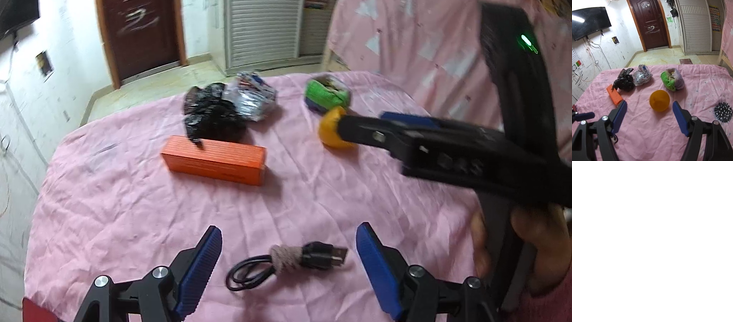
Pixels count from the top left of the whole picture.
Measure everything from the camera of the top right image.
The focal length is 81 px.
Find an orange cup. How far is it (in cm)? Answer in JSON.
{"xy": [659, 100], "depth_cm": 14.6}
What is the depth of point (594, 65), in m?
1.04
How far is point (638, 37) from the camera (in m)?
2.26
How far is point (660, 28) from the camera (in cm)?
202.3
